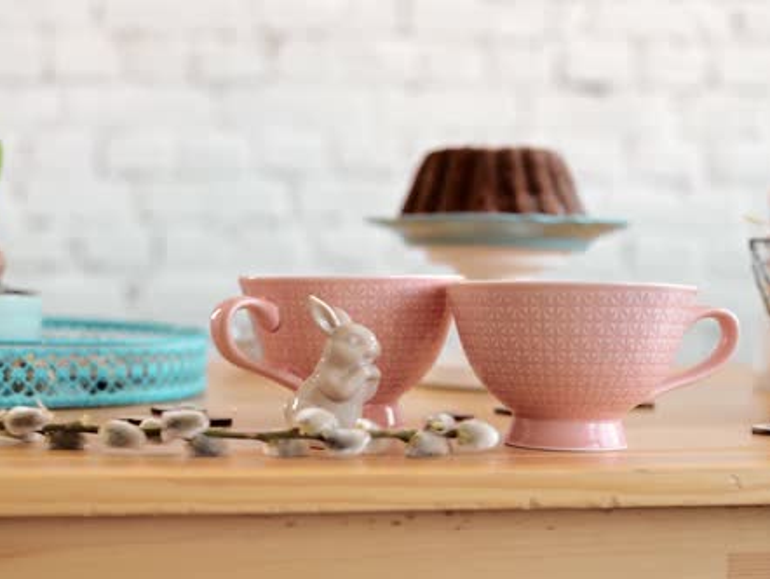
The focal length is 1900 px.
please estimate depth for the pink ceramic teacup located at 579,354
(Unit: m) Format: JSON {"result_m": 0.972}
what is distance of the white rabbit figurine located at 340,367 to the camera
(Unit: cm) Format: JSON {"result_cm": 96.9}
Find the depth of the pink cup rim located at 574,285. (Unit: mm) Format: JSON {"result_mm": 963}
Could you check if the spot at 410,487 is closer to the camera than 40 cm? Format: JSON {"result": false}
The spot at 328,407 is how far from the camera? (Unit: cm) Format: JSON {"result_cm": 97.1}
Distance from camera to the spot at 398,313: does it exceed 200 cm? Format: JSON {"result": false}
